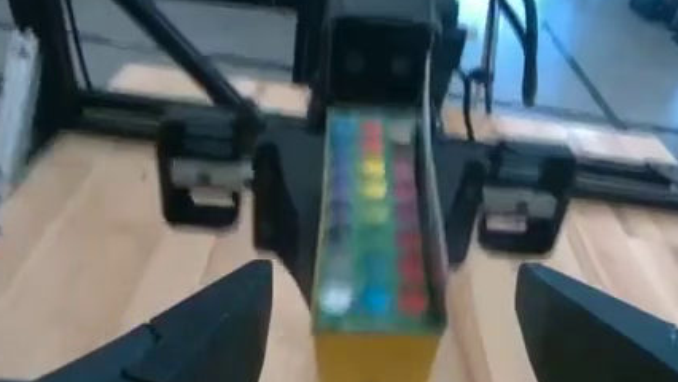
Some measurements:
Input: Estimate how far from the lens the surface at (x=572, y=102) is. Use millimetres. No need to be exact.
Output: Approx. 2873 millimeters
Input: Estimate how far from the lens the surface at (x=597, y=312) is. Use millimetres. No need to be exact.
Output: Approx. 78 millimeters
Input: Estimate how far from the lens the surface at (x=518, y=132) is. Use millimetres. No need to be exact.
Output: Approx. 687 millimeters
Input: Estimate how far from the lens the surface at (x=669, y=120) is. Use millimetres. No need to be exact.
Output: Approx. 2834 millimeters
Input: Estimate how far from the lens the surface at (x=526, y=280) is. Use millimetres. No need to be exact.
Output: Approx. 101 millimeters
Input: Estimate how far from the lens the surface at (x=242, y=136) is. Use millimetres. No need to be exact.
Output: Approx. 226 millimeters
